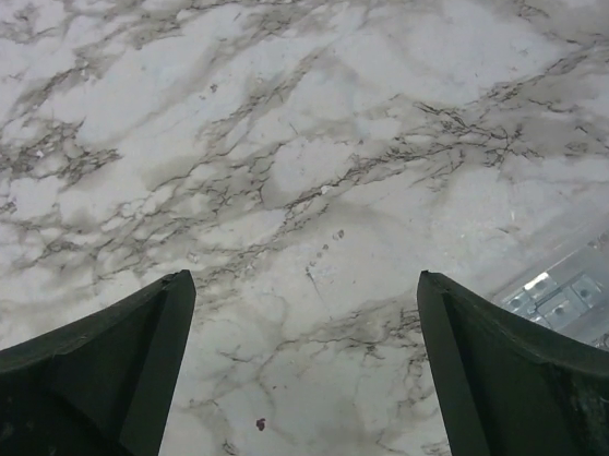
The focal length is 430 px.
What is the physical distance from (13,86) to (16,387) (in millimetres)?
466

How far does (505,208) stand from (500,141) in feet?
0.161

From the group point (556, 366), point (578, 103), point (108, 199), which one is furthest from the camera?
point (108, 199)

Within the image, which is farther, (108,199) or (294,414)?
(108,199)

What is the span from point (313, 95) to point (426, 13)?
0.348 feet

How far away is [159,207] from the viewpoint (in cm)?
37.0

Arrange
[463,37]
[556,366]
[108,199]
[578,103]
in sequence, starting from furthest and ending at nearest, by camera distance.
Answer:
[108,199] > [463,37] > [578,103] > [556,366]

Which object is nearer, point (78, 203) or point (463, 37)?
point (463, 37)

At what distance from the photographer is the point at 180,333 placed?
140 mm

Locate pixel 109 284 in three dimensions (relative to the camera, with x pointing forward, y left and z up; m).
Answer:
(0.376, 0.169, -0.049)

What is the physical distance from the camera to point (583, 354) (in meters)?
0.074

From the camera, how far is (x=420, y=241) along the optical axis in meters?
0.309

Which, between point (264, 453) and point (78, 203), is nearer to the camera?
point (264, 453)

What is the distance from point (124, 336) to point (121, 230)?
30.2cm

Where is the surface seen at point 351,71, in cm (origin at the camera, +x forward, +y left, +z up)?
(33.6, -3.8, 12.4)

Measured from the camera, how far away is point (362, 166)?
32.6cm

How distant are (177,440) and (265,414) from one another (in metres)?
0.080

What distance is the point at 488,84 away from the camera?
12.08 inches

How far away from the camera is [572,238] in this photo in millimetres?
282

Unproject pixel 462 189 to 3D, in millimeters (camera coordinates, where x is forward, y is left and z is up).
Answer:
(305, -114, 28)

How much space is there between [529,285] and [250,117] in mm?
248

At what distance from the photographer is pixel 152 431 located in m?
0.116

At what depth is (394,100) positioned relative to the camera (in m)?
0.324
